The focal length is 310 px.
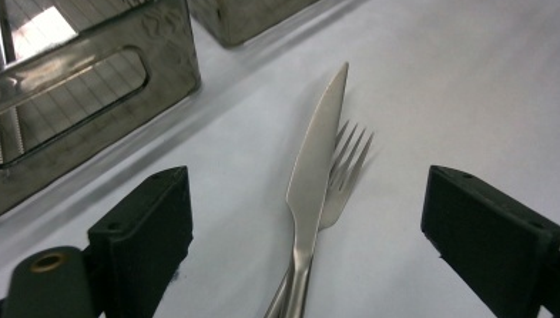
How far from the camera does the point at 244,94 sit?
0.691 ft

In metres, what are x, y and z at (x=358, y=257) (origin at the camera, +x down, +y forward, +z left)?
(0.055, 0.171, -0.044)

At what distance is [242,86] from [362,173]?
99 millimetres

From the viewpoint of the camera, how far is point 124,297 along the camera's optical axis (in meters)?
0.06

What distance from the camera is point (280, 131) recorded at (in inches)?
7.91

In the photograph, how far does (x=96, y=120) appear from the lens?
0.16 metres

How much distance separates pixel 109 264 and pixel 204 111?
0.15 m

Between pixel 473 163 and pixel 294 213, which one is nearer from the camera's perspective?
pixel 294 213

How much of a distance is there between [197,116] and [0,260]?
0.13m

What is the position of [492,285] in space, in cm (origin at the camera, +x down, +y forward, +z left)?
(3.0, 7.3, -5.1)

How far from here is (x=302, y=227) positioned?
16.1 cm

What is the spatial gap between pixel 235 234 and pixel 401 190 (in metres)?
0.10

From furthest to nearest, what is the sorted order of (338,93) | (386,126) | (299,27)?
(299,27) → (386,126) → (338,93)

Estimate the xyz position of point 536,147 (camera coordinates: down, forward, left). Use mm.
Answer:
(-8, 212, -179)

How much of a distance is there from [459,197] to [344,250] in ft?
0.33

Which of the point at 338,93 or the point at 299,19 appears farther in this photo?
the point at 299,19

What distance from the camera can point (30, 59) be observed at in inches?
4.61

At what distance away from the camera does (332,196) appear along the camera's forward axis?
185mm

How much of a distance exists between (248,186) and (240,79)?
79 millimetres

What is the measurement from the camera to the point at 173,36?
0.16 m

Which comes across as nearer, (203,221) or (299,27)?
(203,221)

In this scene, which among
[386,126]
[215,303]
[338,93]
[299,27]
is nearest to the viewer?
[215,303]

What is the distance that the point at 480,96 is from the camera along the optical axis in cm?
22.6
